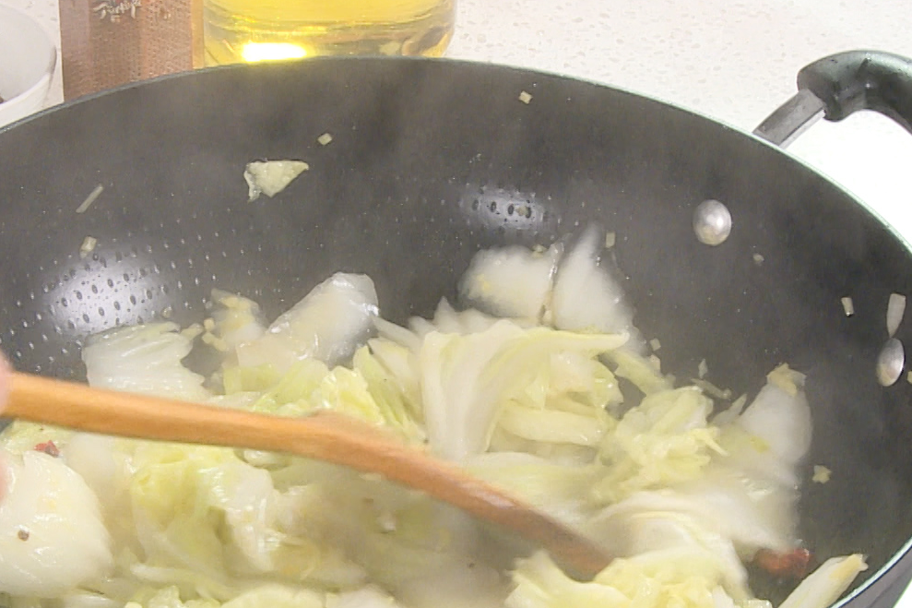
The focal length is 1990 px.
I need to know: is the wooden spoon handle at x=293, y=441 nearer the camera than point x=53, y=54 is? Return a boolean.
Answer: True
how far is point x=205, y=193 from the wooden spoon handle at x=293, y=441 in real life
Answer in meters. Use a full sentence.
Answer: Taking depth into account, the wooden spoon handle at x=293, y=441 and point x=205, y=193 are 0.185 meters apart.
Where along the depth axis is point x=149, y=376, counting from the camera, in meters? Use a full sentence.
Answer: The estimated depth of point x=149, y=376 from the camera is 0.694 meters.
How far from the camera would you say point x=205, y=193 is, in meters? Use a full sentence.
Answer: The camera is separated from point x=205, y=193 by 0.718 meters.
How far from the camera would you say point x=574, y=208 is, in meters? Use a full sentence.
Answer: Point x=574, y=208 has a depth from the camera of 0.722 meters.
